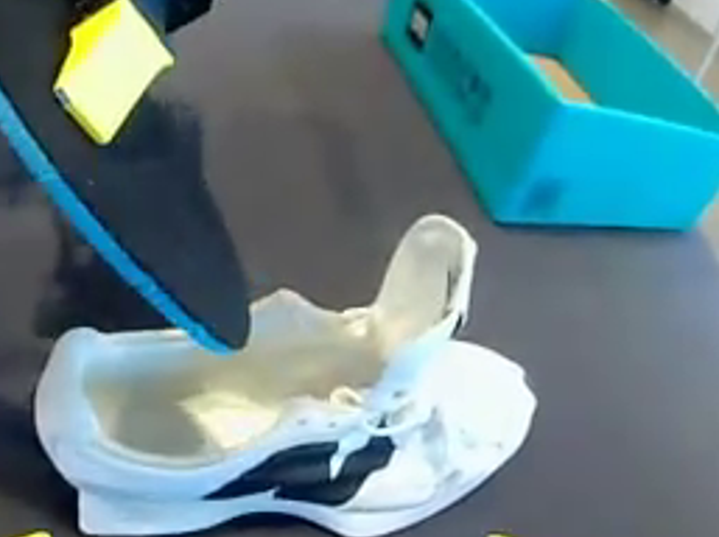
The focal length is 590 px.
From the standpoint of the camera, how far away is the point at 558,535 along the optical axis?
0.351 meters

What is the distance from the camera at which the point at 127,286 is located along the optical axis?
394mm

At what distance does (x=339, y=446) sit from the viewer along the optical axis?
274 millimetres

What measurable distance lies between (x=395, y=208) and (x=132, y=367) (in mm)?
302

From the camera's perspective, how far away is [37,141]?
0.113 m

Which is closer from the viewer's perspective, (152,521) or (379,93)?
(152,521)

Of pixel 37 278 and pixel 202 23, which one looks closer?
pixel 37 278

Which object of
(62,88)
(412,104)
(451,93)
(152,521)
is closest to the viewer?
(62,88)

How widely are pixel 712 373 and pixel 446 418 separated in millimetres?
354

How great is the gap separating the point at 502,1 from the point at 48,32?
2.465 ft

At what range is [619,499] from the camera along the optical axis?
38.1cm

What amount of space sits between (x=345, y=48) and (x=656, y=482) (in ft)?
1.914

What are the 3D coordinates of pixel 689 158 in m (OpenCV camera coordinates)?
(0.341, -0.120, 0.532)

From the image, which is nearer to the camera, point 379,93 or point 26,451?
point 26,451

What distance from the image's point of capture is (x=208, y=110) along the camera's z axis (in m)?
0.553

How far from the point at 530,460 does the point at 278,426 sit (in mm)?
219

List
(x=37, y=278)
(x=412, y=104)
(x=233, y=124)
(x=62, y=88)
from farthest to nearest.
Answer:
(x=412, y=104)
(x=233, y=124)
(x=37, y=278)
(x=62, y=88)

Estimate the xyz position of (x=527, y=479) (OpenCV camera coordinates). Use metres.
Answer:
(0.118, 0.140, 0.373)

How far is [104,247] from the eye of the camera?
130 mm

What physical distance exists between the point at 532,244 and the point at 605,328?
10.3cm

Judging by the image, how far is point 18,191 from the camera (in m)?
0.428

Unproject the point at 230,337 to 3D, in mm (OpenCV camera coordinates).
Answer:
(-40, 21, 179)

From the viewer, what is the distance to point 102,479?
0.796 ft
